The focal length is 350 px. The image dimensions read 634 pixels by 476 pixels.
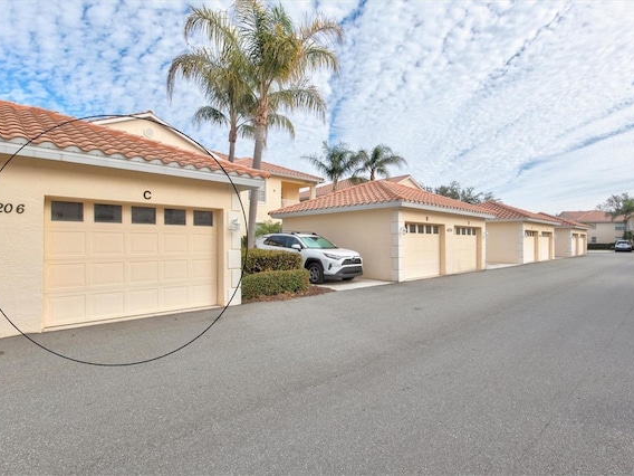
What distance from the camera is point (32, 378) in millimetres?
4032

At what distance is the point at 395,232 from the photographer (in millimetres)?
12712

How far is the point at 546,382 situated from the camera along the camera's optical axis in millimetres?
3838

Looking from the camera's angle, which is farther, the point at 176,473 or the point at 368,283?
the point at 368,283

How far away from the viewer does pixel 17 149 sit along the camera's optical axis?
543cm

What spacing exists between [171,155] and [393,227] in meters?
7.98

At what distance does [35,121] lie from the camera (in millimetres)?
6972

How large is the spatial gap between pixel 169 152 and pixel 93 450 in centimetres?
626

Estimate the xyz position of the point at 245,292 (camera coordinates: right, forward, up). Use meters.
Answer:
(-1.74, 8.66, -1.31)

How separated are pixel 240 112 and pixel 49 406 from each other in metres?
12.1

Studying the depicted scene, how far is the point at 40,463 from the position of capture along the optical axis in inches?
99.6

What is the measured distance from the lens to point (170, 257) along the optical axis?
738 centimetres

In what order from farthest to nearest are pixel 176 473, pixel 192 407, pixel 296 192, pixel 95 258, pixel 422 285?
pixel 296 192
pixel 422 285
pixel 95 258
pixel 192 407
pixel 176 473

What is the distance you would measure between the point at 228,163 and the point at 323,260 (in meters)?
4.82

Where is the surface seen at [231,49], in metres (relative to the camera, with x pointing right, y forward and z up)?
(-2.65, 11.14, 5.87)

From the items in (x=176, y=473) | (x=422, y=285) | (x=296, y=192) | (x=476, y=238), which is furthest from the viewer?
(x=296, y=192)

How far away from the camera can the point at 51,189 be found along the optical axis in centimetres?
602

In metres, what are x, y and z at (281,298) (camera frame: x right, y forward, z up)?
(-0.89, 9.12, -1.56)

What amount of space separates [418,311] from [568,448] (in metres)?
5.12

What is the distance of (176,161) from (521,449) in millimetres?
6888

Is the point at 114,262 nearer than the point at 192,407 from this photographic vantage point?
No

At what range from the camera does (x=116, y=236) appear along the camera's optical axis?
672cm
